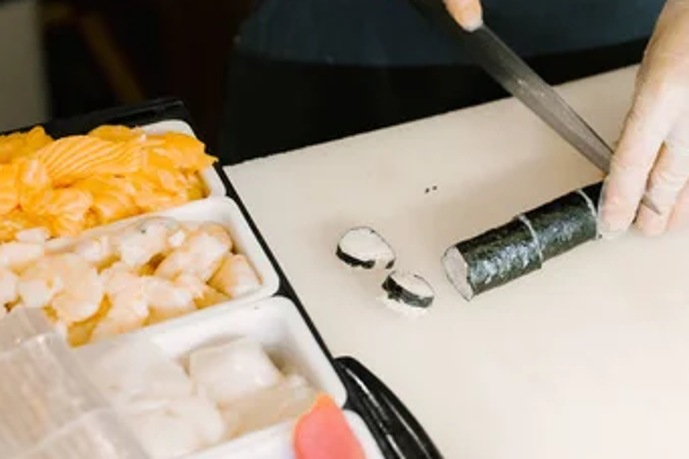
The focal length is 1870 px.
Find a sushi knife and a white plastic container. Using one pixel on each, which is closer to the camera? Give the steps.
Sushi knife: pixel (518, 79), depth: about 123.0 cm
White plastic container: pixel (235, 326), depth: about 102.1 cm
Comparison: 102.1 < 123.0
Closer: white plastic container
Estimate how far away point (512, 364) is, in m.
1.100
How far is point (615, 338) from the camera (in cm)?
111.9
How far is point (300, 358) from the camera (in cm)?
101.3
